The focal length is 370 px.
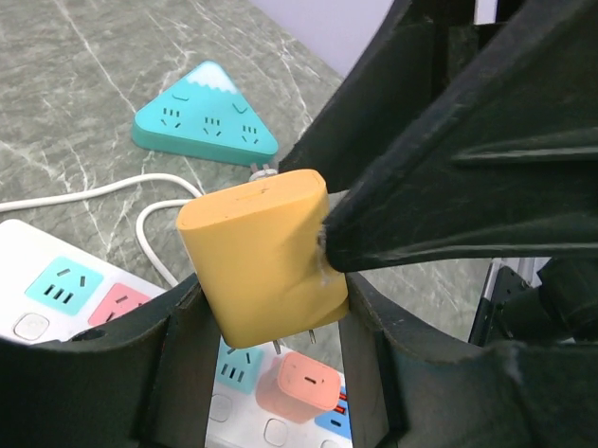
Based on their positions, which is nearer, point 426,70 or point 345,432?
point 426,70

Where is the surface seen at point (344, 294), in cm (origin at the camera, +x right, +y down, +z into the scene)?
(1.4, 2.1, 11.1)

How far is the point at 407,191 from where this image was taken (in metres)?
0.08

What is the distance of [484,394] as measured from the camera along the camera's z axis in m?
0.04

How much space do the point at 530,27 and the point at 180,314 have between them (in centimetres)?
9.6

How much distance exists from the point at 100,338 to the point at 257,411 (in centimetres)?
20.4

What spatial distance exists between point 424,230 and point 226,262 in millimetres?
51

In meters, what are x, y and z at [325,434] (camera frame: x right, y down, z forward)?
(0.019, 0.147, 0.257)

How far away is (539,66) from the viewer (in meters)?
0.07

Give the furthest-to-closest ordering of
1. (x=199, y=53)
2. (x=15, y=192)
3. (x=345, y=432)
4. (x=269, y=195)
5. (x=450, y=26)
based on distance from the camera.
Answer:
1. (x=199, y=53)
2. (x=15, y=192)
3. (x=345, y=432)
4. (x=450, y=26)
5. (x=269, y=195)

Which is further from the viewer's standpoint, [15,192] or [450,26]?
[15,192]

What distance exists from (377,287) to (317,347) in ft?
0.35

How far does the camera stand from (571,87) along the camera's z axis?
0.07m

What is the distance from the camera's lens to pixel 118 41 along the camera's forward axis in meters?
0.46

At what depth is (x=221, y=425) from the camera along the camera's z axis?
23.3cm

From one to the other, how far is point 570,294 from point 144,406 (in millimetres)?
417

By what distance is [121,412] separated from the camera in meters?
0.06

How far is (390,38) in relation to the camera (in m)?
0.12

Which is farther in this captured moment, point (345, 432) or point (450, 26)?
point (345, 432)

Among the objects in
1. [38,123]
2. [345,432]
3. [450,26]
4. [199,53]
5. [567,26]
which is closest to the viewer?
[567,26]

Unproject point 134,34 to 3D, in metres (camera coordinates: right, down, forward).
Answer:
(-0.215, -0.248, 0.480)

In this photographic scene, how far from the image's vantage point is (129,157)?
1.189 feet

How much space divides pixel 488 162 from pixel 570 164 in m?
0.02
